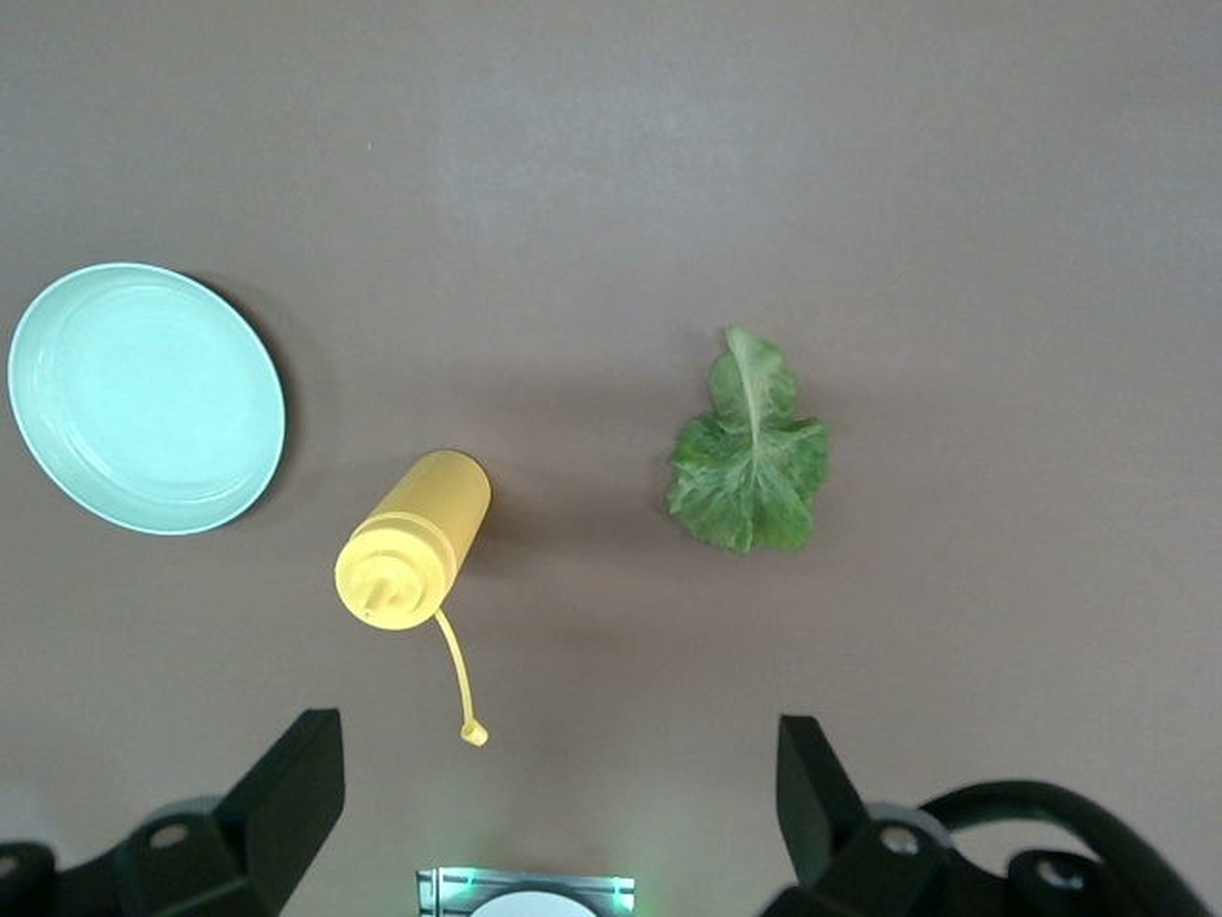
Query: Taking x as the pixel column, increasing rightward, which object would argmax over x return: the green lettuce leaf at <749, 463> or the yellow squeeze bottle at <401, 562>?
Result: the green lettuce leaf
Query: If the arm swaps the places of the green lettuce leaf at <749, 463> and the yellow squeeze bottle at <401, 562>, which way does the green lettuce leaf at <749, 463> travel in the image, left or right?
Result: left
